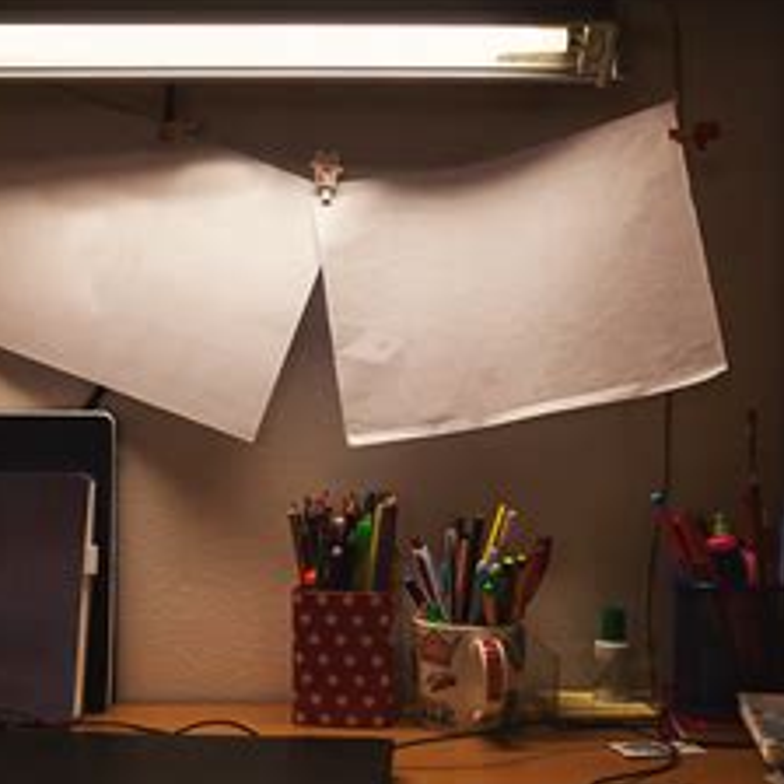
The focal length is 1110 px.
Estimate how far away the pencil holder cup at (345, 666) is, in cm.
96.5
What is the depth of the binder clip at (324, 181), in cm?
106.2
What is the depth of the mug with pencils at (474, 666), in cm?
95.4
